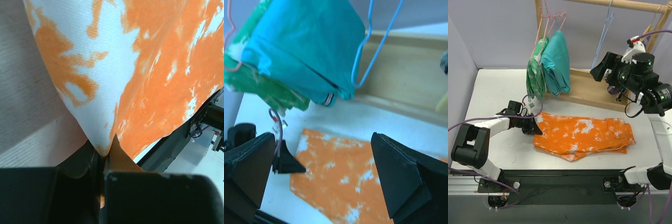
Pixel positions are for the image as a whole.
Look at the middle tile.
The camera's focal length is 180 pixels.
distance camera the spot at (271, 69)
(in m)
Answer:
0.32
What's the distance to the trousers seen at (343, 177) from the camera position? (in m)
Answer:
0.54
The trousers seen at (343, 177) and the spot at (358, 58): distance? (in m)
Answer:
0.34
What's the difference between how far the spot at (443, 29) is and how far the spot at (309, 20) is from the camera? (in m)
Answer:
0.22
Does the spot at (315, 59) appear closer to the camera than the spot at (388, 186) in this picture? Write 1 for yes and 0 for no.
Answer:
0
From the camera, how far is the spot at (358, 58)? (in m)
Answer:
0.49
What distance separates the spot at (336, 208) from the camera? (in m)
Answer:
0.51
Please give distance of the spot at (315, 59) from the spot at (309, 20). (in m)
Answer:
0.08
